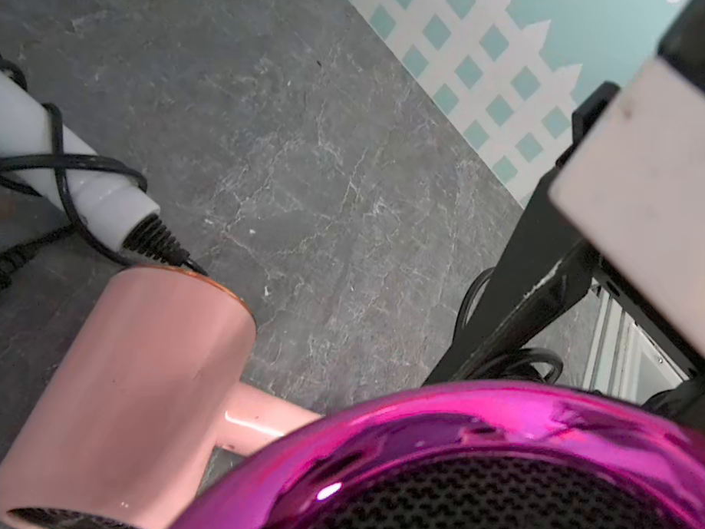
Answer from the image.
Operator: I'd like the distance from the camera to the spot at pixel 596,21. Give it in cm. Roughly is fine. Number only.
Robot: 56
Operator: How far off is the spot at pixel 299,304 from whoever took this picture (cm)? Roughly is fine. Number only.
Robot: 41
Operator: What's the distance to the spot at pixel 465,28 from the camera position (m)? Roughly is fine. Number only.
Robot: 0.66
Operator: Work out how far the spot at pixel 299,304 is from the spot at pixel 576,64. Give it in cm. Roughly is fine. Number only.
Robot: 44
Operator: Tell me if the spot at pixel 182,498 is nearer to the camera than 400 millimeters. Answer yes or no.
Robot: yes
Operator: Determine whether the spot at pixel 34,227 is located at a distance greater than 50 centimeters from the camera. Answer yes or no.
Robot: no
